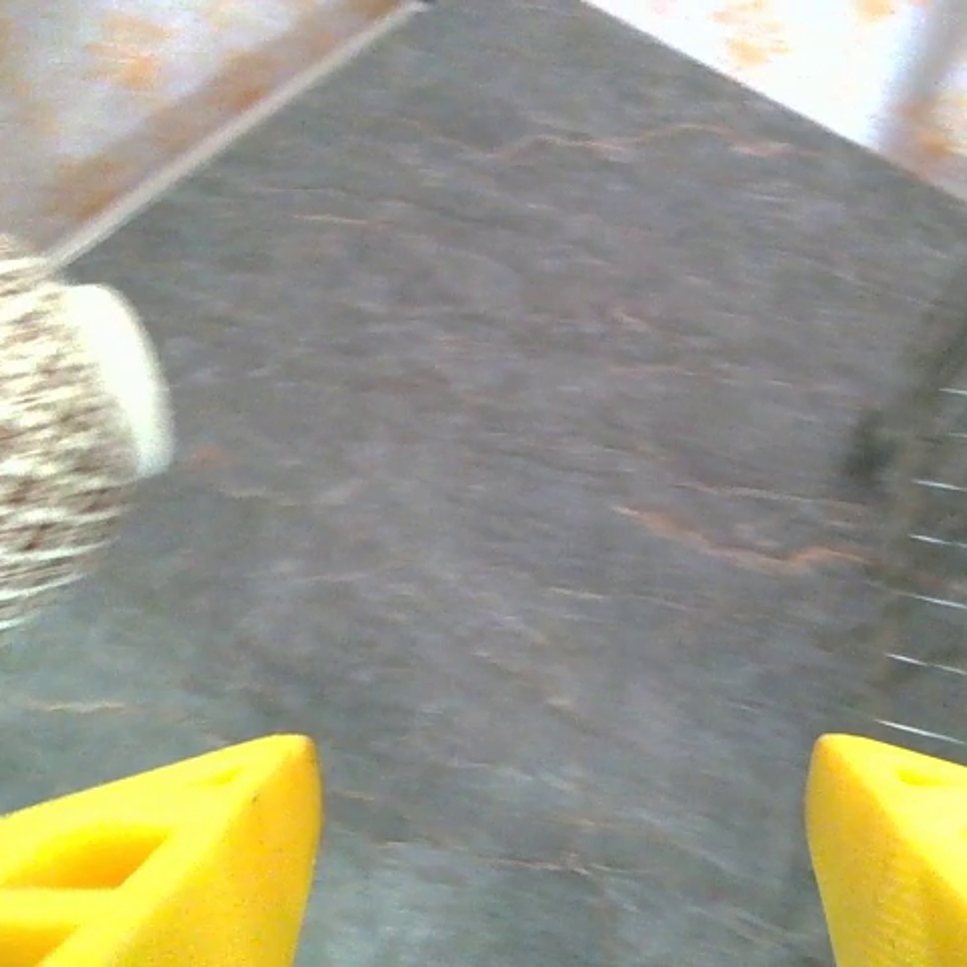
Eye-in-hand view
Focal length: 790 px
1. If an object at the centre and the brown-patterned bowl at column 13, row 464 were listed from left to right, would the brown-patterned bowl at column 13, row 464 be listed before or after the centre object?
before
2. Should a centred tool travel away from or towards the left side of the frame to grab the brown-patterned bowl at column 13, row 464?
towards
